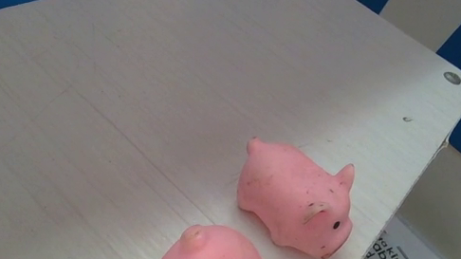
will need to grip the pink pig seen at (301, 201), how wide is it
4.0 centimeters

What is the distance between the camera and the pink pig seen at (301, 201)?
12.3 centimeters

